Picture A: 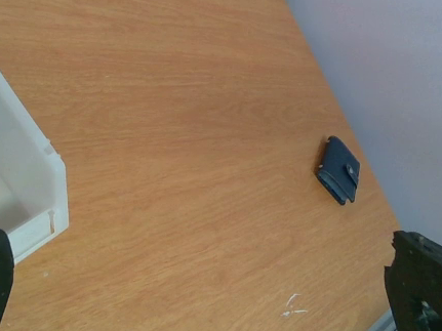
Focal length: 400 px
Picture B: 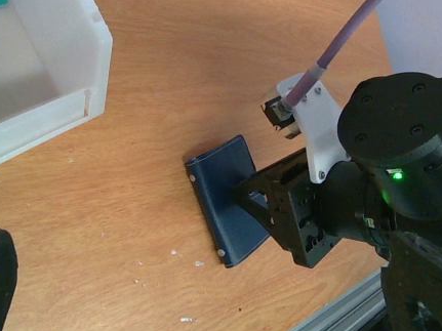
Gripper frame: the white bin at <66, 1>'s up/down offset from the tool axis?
2.3 cm up.
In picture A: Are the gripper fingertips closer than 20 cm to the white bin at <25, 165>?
No.
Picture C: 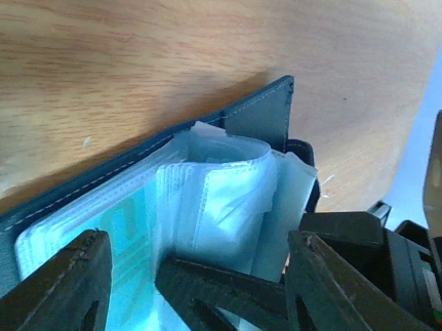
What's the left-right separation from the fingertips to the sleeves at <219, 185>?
0.7 cm to the right.
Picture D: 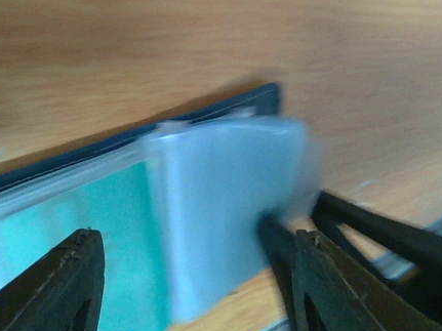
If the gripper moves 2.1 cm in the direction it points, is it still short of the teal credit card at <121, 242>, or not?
Yes.
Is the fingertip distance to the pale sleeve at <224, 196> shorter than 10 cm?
Yes.
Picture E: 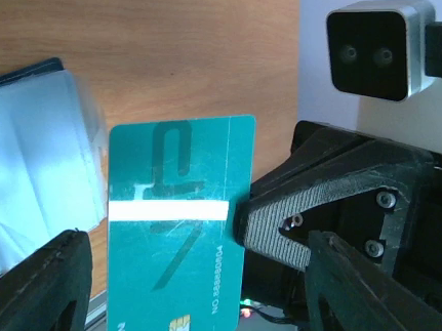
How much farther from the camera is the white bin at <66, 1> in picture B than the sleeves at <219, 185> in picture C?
12.4 cm.
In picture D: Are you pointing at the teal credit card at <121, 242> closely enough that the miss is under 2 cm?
No.
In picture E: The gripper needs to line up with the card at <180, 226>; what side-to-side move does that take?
0.6 cm to the left.
